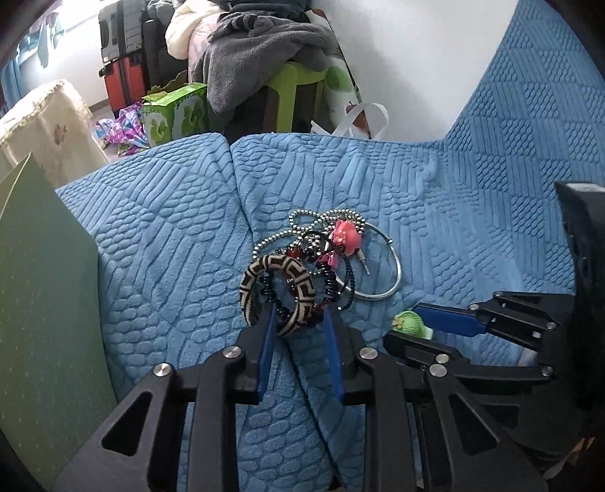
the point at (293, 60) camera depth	391 millimeters.
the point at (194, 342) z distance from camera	125 millimeters.
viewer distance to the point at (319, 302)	147 millimeters.
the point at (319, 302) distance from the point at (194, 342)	84 millimeters.
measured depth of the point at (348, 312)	151 millimeters.
